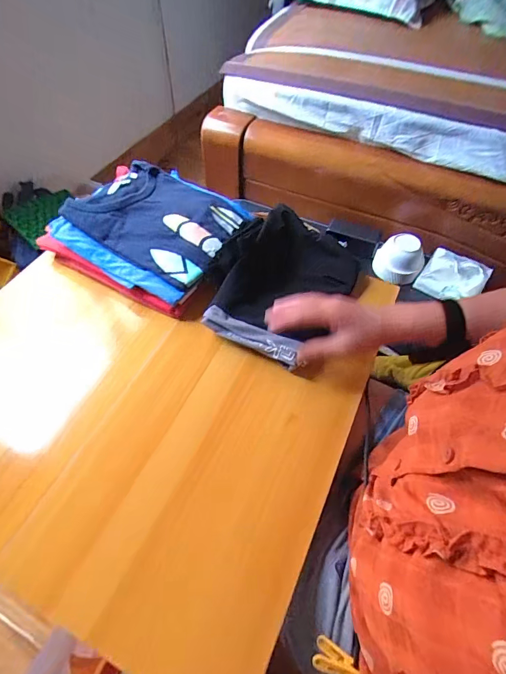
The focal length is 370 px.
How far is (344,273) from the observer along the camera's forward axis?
610 millimetres

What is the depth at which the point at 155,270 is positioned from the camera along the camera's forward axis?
578 mm

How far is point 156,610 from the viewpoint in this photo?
0.38 meters

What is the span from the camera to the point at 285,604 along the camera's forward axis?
38.2cm

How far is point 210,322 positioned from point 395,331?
0.25m

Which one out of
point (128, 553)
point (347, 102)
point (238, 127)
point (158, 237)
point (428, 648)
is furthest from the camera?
point (238, 127)

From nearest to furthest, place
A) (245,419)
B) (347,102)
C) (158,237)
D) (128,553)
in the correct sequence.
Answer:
1. (128,553)
2. (245,419)
3. (158,237)
4. (347,102)

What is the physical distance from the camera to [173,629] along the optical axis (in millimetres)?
375

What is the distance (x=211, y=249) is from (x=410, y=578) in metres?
0.50

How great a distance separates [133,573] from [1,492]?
0.626 feet

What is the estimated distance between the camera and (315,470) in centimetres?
45.3

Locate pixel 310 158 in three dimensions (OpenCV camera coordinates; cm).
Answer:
(14.4, -44.6, 92.8)

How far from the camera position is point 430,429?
0.878 ft

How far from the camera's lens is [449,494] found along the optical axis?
23.6 centimetres

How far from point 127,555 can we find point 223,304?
333 millimetres

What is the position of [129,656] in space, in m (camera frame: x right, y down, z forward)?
(-0.120, 0.310, 0.359)

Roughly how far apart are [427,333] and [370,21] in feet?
4.10

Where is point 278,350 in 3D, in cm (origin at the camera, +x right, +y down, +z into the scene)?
(3.5, 1.9, 51.5)

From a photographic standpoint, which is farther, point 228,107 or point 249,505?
point 228,107

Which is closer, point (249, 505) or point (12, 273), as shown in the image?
point (249, 505)

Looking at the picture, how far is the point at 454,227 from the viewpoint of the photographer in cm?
90.9

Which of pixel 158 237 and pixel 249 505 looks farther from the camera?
pixel 158 237

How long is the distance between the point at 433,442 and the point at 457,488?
0.03 meters
